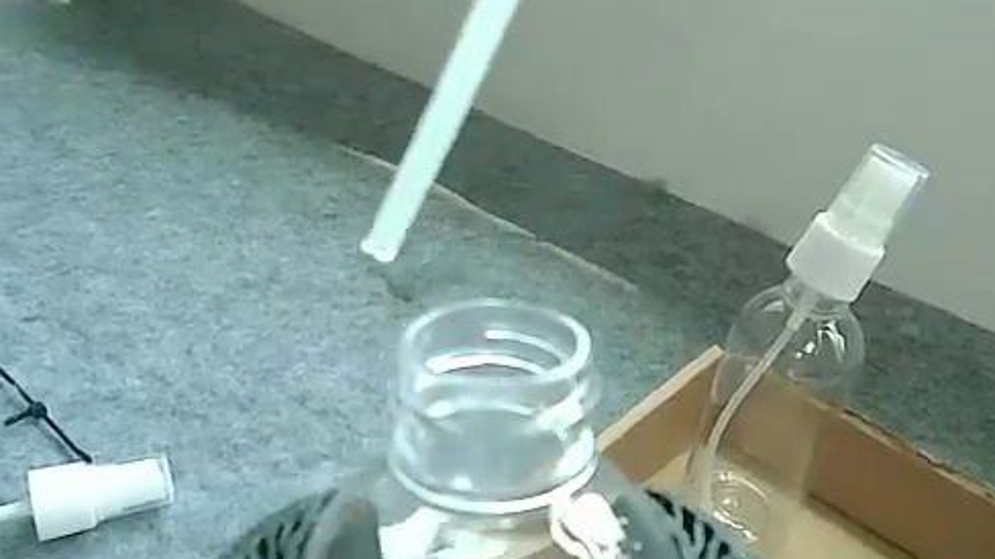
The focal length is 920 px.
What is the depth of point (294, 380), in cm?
37.0
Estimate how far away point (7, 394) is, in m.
0.348
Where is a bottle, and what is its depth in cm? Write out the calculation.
Location: (796, 345)
Opposite edges: (742, 312), (861, 365)
Span in the image = √((861 − 742)² + (365 − 312)²) = 130 px
Physical span ≈ 3.9 cm
Depth = focal length × physical span ÷ span in the image = 920 × 3.9 ÷ 130 = 27.6 cm
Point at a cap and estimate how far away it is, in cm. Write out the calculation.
Location: (836, 256)
Opposite edges: (814, 286), (906, 157)
Span in the image = √((906 − 814)² + (286 − 157)²) = 158 px
Physical span ≈ 4.3 cm
Depth = focal length × physical span ÷ span in the image = 920 × 4.3 ÷ 158 = 25.0 cm
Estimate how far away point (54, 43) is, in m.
0.598
